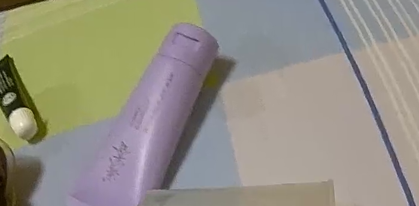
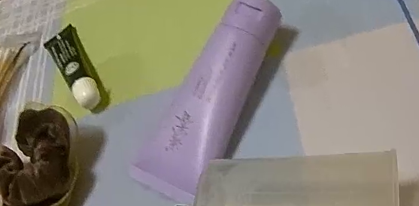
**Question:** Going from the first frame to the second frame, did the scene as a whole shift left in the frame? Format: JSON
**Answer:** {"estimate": "no"}

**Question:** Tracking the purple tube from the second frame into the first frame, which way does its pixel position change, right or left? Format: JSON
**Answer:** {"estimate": "left"}

